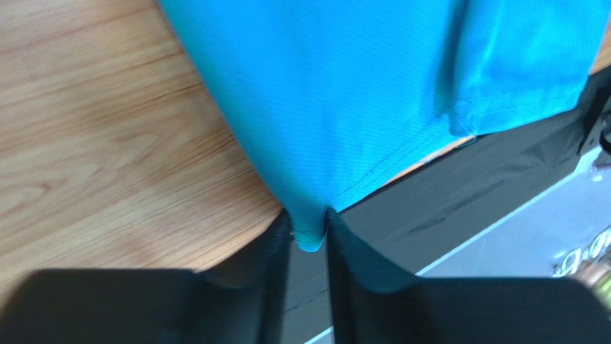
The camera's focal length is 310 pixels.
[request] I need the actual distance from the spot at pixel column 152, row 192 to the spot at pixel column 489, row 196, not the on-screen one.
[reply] about 0.239 metres
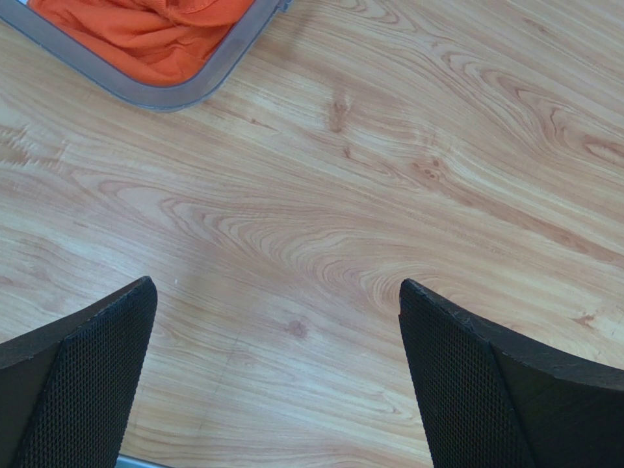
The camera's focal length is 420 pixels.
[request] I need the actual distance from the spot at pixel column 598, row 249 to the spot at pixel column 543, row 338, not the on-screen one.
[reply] about 0.100 metres
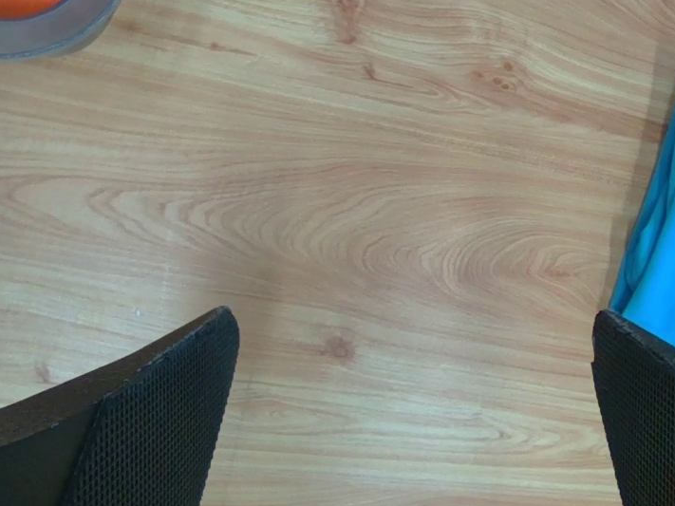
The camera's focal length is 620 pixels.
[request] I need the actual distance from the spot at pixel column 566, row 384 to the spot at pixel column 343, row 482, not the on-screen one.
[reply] about 0.132 metres
